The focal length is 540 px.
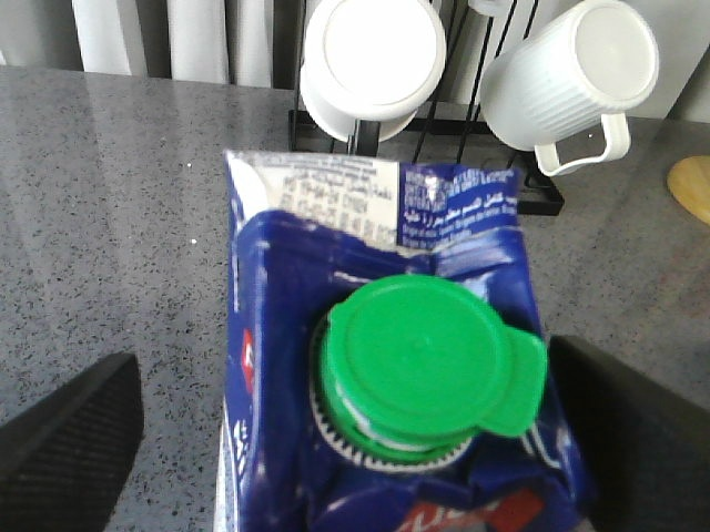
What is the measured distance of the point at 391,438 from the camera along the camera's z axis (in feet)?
0.25

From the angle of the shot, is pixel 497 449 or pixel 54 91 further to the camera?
pixel 54 91

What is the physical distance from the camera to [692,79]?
60.2 centimetres

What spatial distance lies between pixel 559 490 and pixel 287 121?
0.47m

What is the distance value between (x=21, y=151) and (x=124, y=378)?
41.4cm

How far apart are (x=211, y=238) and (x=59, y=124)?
192mm

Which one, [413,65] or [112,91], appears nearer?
[413,65]

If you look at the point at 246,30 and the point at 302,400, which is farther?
the point at 246,30

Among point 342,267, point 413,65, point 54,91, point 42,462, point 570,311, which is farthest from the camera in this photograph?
point 54,91

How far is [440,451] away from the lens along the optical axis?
0.259ft

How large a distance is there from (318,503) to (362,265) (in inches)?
1.66

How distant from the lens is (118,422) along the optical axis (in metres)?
0.09

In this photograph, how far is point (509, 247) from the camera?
0.10 m

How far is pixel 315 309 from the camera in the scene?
96 millimetres

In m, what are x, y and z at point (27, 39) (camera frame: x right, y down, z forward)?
(-0.309, -0.191, 0.516)

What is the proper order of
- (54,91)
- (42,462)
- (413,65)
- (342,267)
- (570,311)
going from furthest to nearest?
(54,91)
(570,311)
(413,65)
(342,267)
(42,462)

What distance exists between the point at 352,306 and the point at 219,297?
27.4 centimetres

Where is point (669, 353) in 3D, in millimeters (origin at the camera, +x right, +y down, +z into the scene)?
(208, 74, 364)

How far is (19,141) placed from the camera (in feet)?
1.43

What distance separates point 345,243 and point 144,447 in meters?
0.22

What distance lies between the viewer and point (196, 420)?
28.5cm

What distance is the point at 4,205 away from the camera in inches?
15.04

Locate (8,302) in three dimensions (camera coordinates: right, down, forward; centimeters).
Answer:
(-20.5, 3.6, 32.4)
